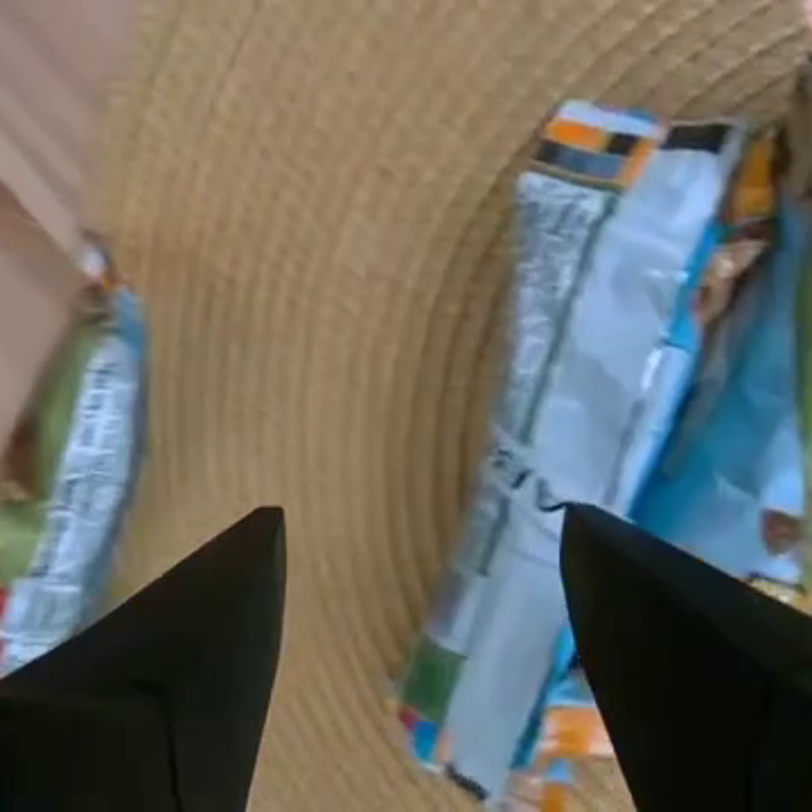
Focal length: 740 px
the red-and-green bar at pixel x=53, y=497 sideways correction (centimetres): left 7
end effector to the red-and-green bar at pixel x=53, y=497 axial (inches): 2
